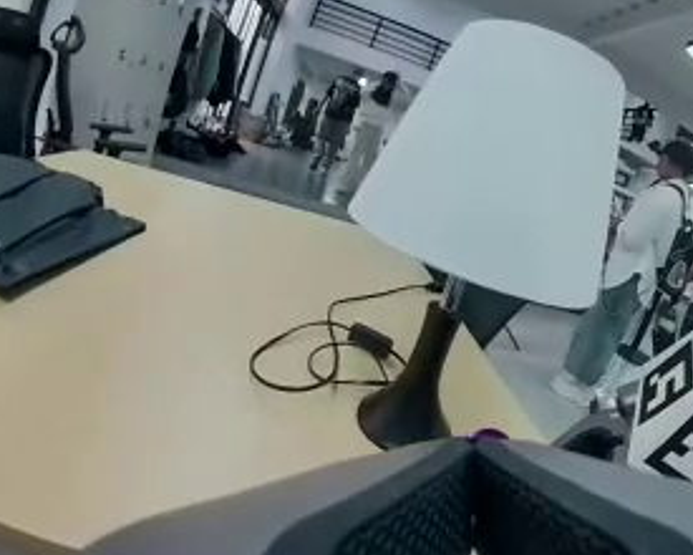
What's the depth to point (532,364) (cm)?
Close to 219.6 centimeters.
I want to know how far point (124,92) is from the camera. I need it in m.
About 2.368 meters from the camera.
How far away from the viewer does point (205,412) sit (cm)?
Estimated at 33.0 centimeters.
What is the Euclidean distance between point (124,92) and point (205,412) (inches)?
That's roughly 110.2 inches.
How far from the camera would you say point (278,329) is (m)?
Somewhere near 0.487 meters.
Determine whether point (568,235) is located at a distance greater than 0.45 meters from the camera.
No.
